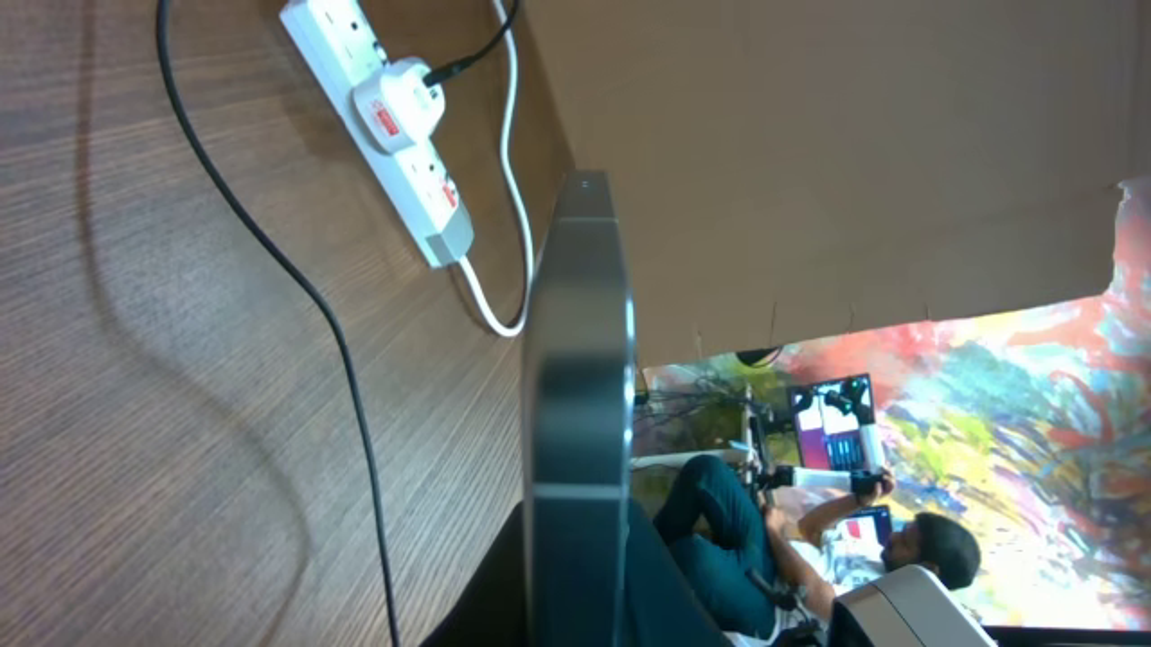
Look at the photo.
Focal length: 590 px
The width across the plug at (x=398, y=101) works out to 5.5 centimeters.
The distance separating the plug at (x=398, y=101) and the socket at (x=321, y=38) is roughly 5.9 centimeters.
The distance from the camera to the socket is 36.2 centimeters.
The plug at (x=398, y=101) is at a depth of 37.1 centimeters.
